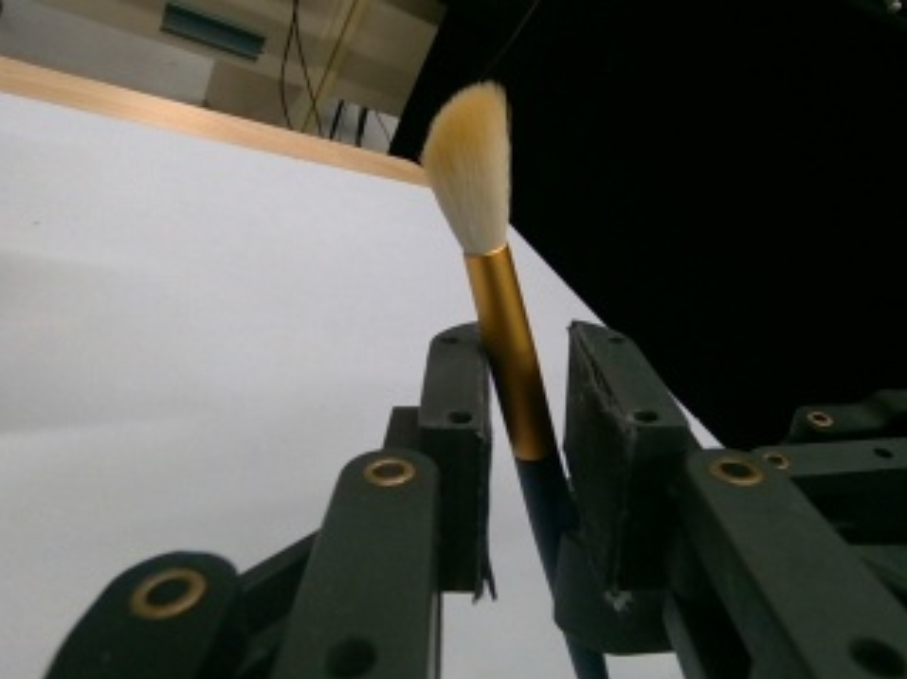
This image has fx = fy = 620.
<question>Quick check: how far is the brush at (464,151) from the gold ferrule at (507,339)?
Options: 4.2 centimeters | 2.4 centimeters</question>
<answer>2.4 centimeters</answer>
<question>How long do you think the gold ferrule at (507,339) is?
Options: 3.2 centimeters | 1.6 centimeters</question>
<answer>3.2 centimeters</answer>
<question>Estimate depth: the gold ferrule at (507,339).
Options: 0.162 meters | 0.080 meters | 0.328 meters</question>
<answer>0.080 meters</answer>
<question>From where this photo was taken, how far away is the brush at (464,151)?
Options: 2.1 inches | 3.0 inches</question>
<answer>3.0 inches</answer>
